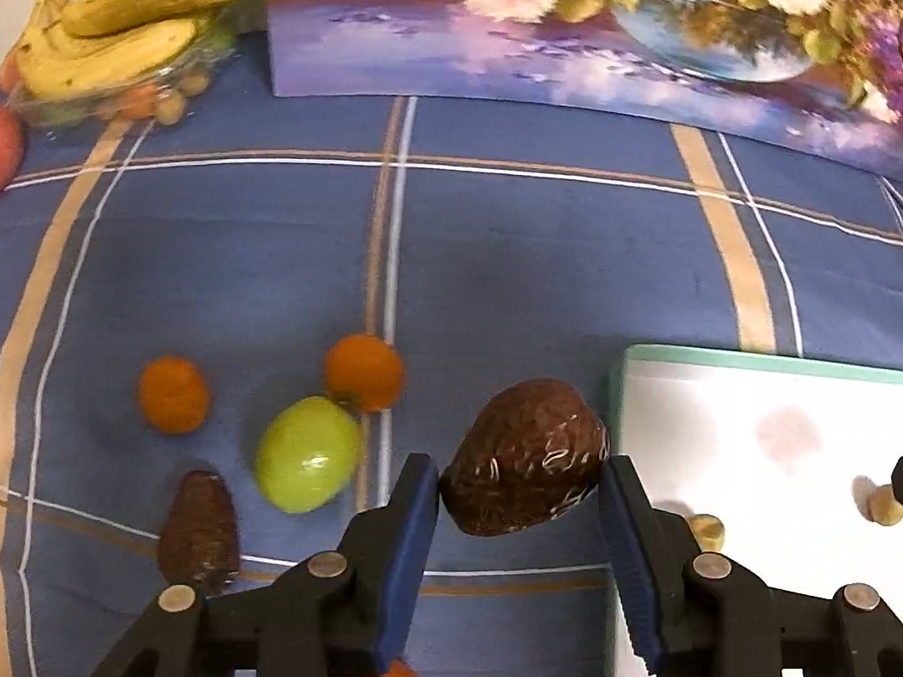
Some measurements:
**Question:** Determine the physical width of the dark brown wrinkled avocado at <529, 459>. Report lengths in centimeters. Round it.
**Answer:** Probably around 4 centimeters.

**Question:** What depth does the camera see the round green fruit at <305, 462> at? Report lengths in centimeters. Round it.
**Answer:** Estimated at 18 centimeters.

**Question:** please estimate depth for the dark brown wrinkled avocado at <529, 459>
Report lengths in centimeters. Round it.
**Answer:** The camera is 11 centimeters from the dark brown wrinkled avocado at <529, 459>.

